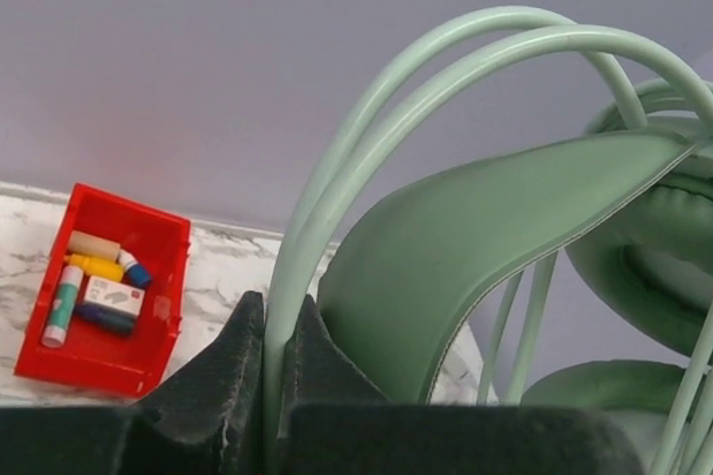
> If the gripper fingers can only open to 6.1cm, is the red plastic bin at <108, 362> narrow enough to fit between them?
Options: Yes | No
No
> Picture the camera frozen in place: which way must the red plastic bin at <108, 362> move to reach the horizontal centre of the image?
Options: left | right
right
